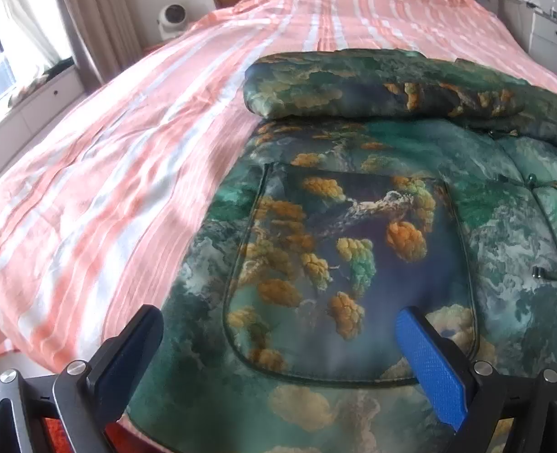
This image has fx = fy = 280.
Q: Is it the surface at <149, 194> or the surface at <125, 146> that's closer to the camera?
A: That's the surface at <149, 194>.
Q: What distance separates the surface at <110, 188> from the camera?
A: Maybe 23 cm.
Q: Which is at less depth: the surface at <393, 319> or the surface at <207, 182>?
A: The surface at <393, 319> is closer.
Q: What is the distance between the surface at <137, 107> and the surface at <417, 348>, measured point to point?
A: It comes to 44 cm.
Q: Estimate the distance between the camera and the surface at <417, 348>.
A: The depth is 8 cm.
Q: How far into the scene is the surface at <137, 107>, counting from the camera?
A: It's about 36 cm away.
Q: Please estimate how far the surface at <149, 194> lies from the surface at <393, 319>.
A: Around 19 cm.
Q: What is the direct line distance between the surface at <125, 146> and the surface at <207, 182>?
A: About 15 cm apart.
